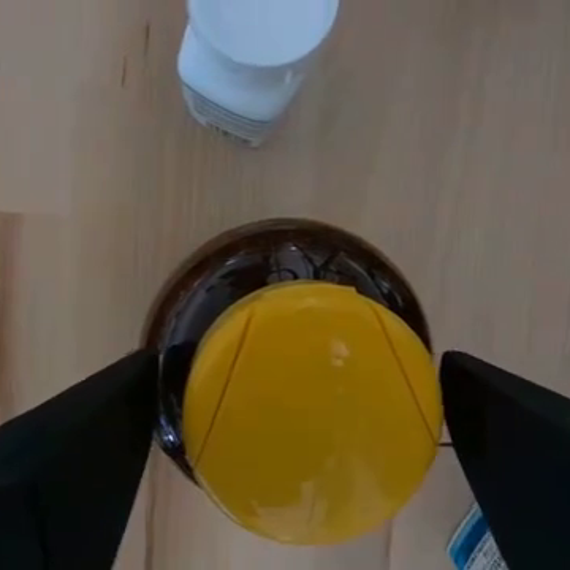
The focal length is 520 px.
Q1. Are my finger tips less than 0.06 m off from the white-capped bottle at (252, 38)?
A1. no

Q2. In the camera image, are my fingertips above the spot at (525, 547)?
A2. yes

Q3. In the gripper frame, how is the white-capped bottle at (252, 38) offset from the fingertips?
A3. left: 0.013 m, then up: 0.072 m, then forward: 0.053 m

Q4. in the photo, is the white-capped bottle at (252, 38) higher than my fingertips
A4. yes

